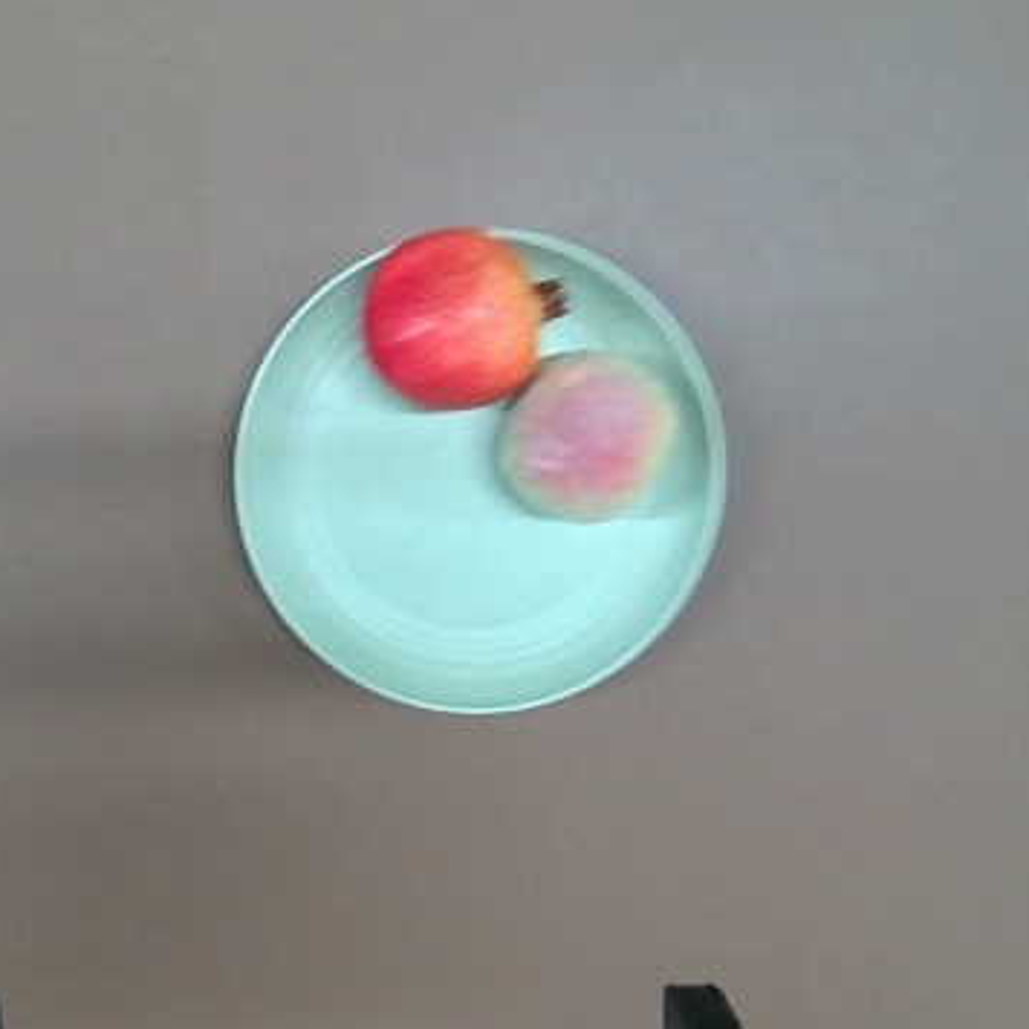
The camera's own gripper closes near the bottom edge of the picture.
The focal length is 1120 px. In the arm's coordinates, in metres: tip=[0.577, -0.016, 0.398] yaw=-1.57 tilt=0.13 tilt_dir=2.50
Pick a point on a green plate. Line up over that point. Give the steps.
Green plate: pixel (432, 596)
Going straight down, the gripper lands at: (441, 547)
Offset right in the image ≈ -0.004 m
Offset up in the image ≈ -0.024 m
Image right, in the arm's axes = (cos(yaw), sin(yaw)) = (cos(-1.57), sin(-1.57)) = (0.001, -1.000)
Image up, in the arm's axes = (-sin(yaw), cos(yaw)) = (1.000, 0.001)
Move = offset right × image right + offset up × image up = -0.004 × (0.001, -1.000) + (-0.024) × (1.000, 0.001) = (-0.024, 0.004) m
Target = tip + move = (0.577, -0.016) + (-0.024, 0.004) = (0.553, -0.012) m
Length of the move = √((-0.024)² + 0.004²) = 0.024 m
Already lined up (within 0.02 m)? 0.024 ≥ 0.02, so no
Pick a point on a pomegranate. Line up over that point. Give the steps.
Pomegranate: pixel (452, 319)
Going straight down, the gripper lands at: (441, 547)
Offset right in the image ≈ 0.008 m
Offset up in the image ≈ 0.106 m
Image right, in the arm's axes = (cos(yaw), sin(yaw)) = (cos(-1.57), sin(-1.57)) = (0.001, -1.000)
Image up, in the arm's axes = (-sin(yaw), cos(yaw)) = (1.000, 0.001)
Move = offset right × image right + offset up × image up = 0.008 × (0.001, -1.000) + 0.106 × (1.000, 0.001) = (0.106, -0.008) m
Target = tip + move = (0.577, -0.016) + (0.106, -0.008) = (0.683, -0.024) m
Length of the move = √(0.106² + (-0.008)²) = 0.106 m
Already lined up (within 0.02 m)? 0.106 ≥ 0.02, so no
